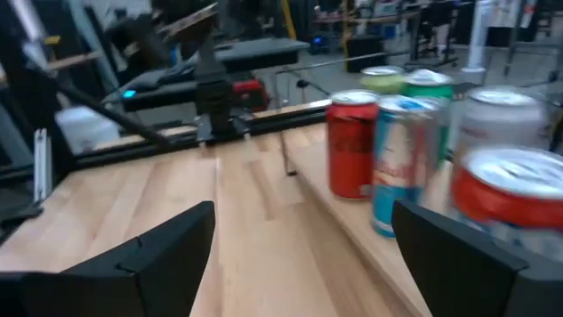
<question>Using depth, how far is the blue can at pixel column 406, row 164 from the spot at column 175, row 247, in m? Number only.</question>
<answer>0.222</answer>
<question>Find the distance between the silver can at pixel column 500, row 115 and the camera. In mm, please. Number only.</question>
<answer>261</answer>
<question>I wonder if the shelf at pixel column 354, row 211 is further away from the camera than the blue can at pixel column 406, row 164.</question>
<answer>Yes.</answer>
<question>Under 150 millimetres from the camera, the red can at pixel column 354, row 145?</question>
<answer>No.</answer>
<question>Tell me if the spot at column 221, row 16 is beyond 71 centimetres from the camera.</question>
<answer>No.</answer>
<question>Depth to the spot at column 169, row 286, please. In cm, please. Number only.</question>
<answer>7.3</answer>
